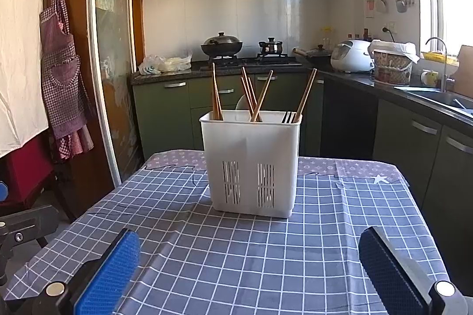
Before I do anything, I need to know how wide the white utensil holder @ (252, 158) is.
5.4 inches

distance camera the white utensil holder @ (252, 158)
15.3 inches

